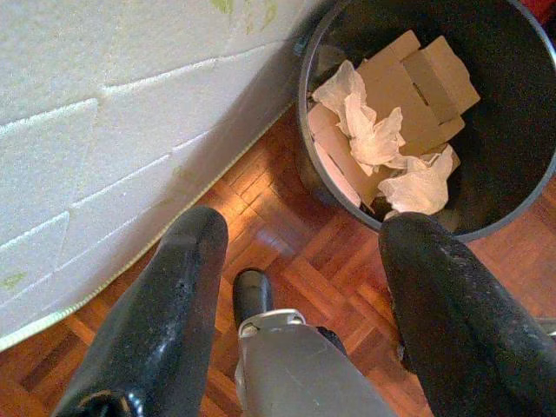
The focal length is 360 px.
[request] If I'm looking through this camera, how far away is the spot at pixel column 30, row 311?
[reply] About 360 millimeters from the camera.
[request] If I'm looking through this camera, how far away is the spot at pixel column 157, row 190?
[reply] About 376 millimeters from the camera.
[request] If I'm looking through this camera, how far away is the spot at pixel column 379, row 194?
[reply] About 484 millimeters from the camera.
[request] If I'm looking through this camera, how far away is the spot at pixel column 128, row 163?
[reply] About 259 millimeters from the camera.
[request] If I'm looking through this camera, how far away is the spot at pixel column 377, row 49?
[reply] About 474 millimeters from the camera.
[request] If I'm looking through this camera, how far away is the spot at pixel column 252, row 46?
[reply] About 279 millimeters from the camera.
